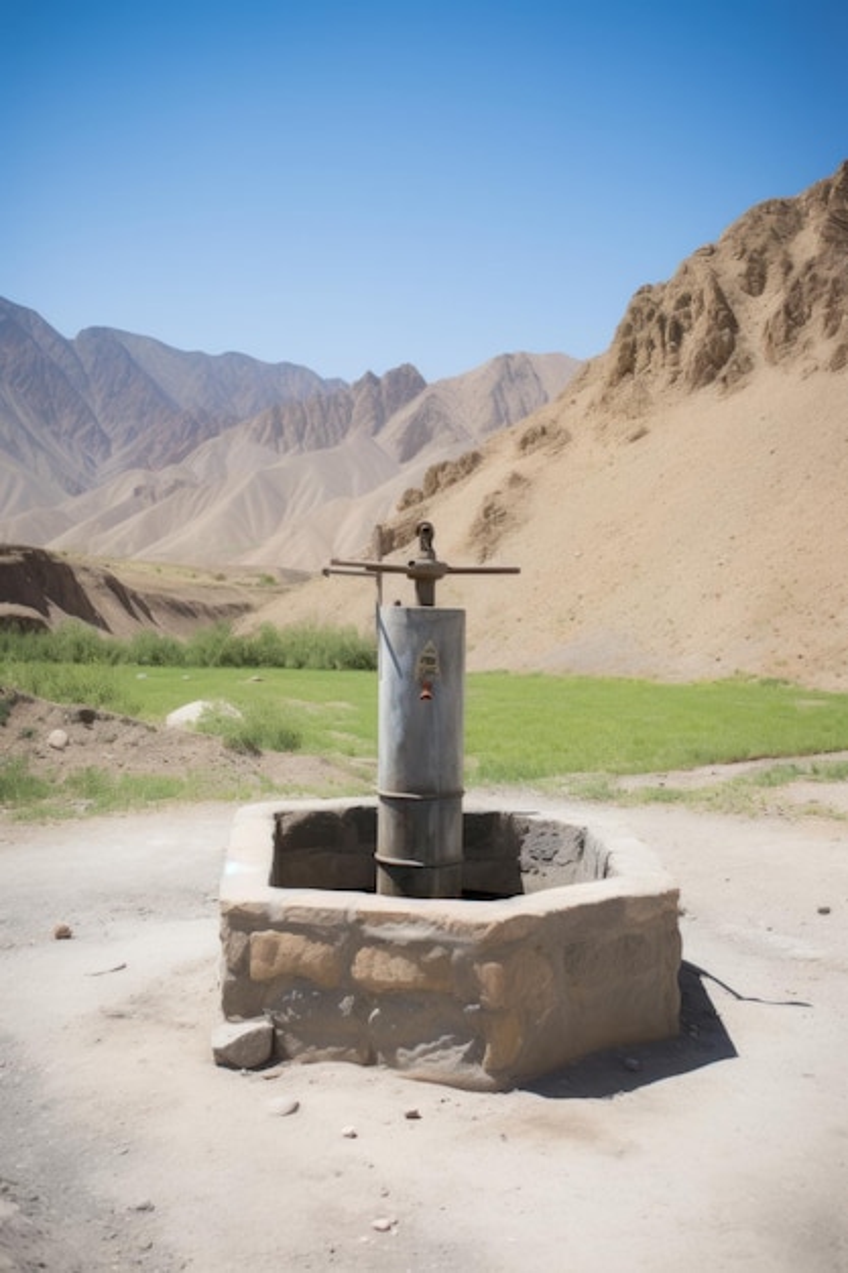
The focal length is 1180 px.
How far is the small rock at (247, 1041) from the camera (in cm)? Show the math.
Opposite edges: (211, 1044), (274, 1044)
Physical size ~ 30.2 cm
Size in the image = 274 - 211 = 63 px
Distance = focal length * physical size / size in the image = 1180 * 30.2 / 63 = 565.7 cm
